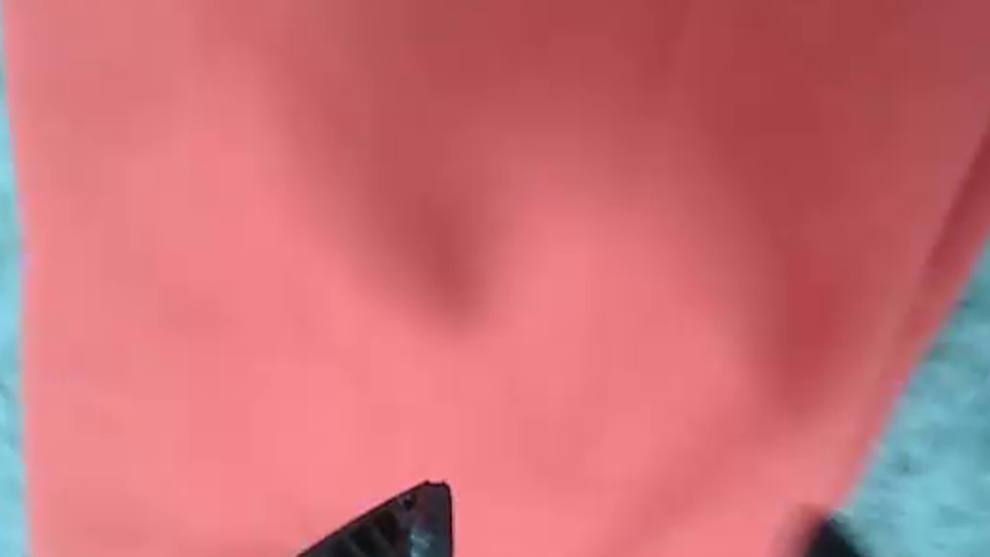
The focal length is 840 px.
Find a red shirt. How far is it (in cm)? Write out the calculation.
Position in the image: (454, 203)
Opposite edges: (27, 331), (930, 331)
Span in pixels = 930 - 27 = 903 px
Real span ≈ 17.3 cm
Depth = focal length · real span / span in pixels = 840 · 17.3 / 903 = 16.1 cm
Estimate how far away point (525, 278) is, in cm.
15.6
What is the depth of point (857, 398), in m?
0.162
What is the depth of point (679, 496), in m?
0.173
